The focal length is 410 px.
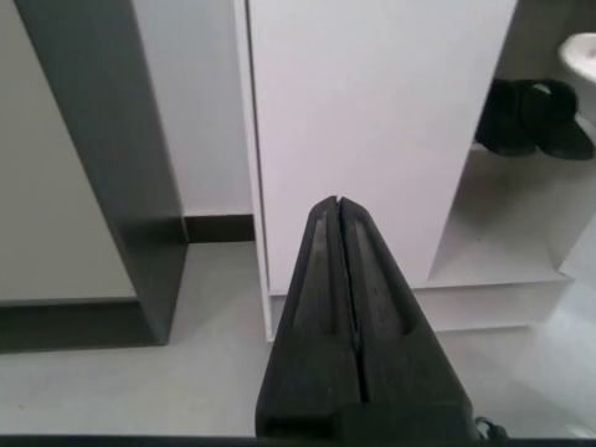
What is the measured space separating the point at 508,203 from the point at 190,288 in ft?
1.78

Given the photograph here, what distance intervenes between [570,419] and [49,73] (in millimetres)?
728

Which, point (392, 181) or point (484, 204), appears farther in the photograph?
point (484, 204)

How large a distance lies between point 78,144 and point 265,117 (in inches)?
7.10

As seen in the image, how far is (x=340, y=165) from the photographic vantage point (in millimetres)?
420

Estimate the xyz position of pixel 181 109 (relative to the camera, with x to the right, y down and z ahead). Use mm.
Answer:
(-175, -172, 618)

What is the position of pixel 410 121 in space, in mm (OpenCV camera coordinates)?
(108, -98, 388)

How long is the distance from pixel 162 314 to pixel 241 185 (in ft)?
0.82

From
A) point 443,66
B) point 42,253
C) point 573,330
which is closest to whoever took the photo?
point 443,66

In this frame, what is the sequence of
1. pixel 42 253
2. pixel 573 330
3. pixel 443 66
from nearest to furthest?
1. pixel 443 66
2. pixel 42 253
3. pixel 573 330

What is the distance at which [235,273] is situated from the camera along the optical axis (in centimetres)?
70.5

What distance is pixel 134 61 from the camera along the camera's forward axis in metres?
0.53

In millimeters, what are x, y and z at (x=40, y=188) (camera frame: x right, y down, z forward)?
(-262, -36, 416)

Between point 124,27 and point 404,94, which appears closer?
point 404,94

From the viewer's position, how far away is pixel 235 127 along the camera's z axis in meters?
0.64

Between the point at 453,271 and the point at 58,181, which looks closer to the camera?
the point at 58,181

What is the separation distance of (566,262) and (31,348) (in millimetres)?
760

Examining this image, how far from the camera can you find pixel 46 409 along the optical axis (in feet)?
1.75

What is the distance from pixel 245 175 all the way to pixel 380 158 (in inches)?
12.99

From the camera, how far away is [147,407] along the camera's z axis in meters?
0.54

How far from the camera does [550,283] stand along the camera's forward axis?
55.9cm

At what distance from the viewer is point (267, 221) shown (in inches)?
18.51

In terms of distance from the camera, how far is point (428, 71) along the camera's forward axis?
1.174ft
